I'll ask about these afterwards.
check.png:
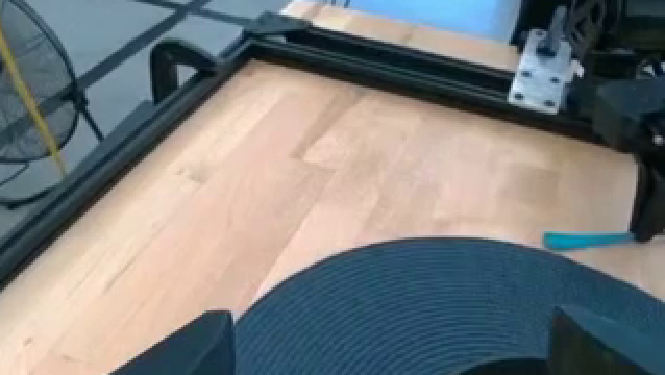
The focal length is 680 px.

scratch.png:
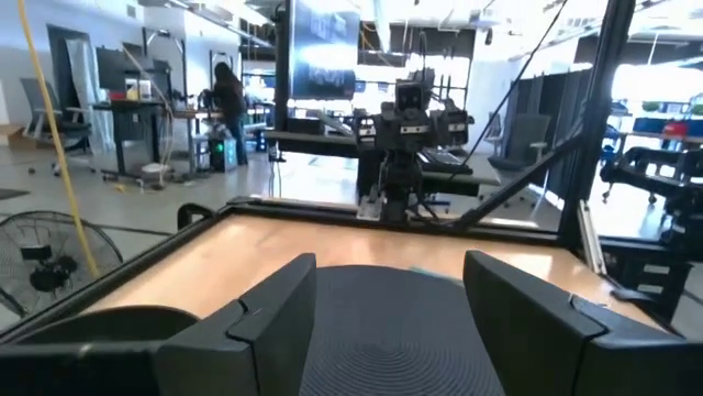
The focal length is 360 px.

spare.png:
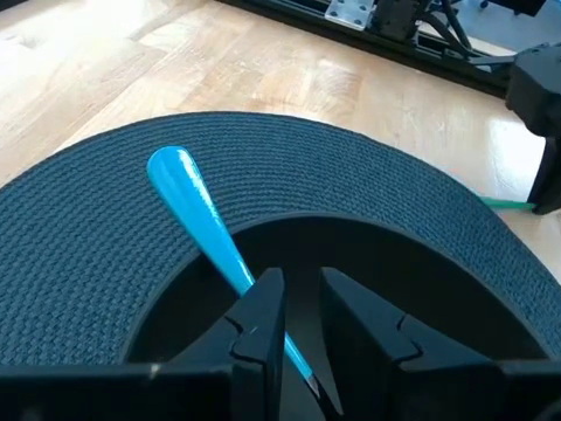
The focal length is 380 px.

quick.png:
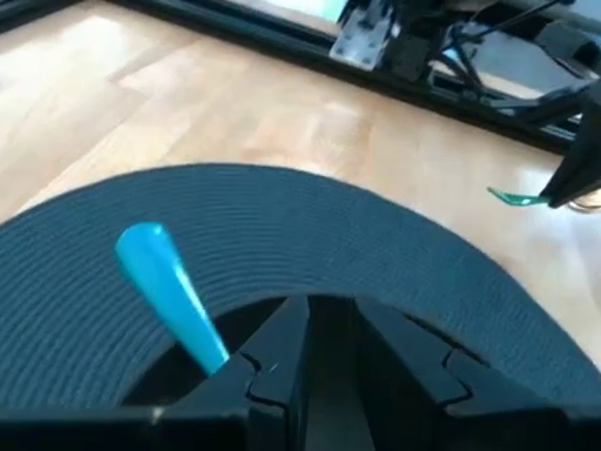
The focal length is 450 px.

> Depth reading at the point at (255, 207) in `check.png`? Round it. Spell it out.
fifty-five centimetres
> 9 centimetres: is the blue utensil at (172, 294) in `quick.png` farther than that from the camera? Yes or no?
yes
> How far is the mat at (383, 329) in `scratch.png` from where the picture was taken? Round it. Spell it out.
forty-two centimetres
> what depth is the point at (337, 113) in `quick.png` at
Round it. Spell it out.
forty-three centimetres
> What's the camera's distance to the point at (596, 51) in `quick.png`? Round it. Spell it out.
thirty-one centimetres
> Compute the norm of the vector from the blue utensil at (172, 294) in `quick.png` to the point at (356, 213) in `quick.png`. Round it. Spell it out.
twenty-one centimetres
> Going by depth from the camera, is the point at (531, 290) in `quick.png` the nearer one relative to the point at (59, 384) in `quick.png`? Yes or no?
no
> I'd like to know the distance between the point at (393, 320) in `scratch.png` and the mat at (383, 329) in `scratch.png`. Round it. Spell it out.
two centimetres
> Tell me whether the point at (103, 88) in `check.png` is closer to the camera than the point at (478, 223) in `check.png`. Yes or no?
no
